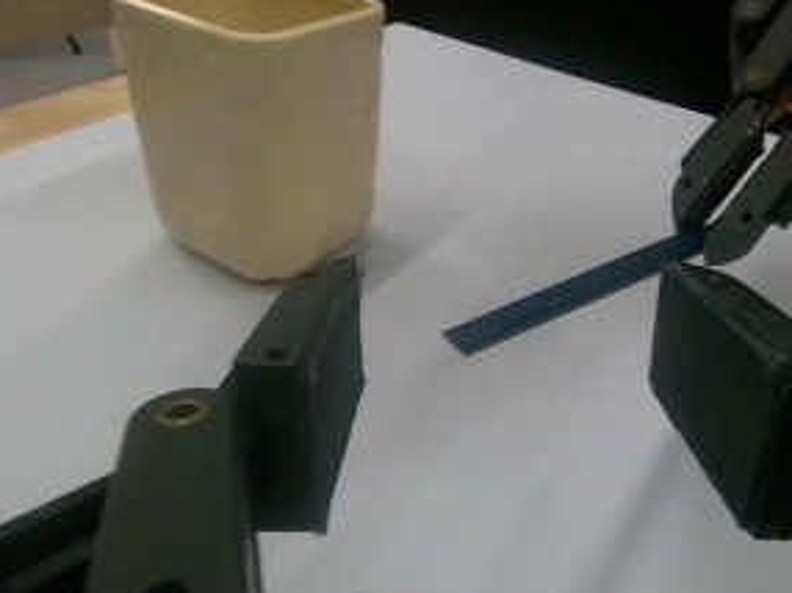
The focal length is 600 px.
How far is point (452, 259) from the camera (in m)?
0.301
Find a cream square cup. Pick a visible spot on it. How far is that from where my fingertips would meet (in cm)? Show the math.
Where the fingertips would meet: pixel (503, 333), depth ≈ 11.2 cm
Cream square cup: pixel (250, 42), depth ≈ 19.8 cm
Forward = object depth - fingertip depth = 19.8 - 11.2 = 8.6 cm
Right of the fingertips ≈ -7.5 cm
Down from the fingertips ≈ -9.1 cm
Distance = √(forward² + right² + down²) = √(8.6² + (-7.5)² + (-9.1)²) = 14.6 cm
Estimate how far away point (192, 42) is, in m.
0.203
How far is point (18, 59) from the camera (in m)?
2.064
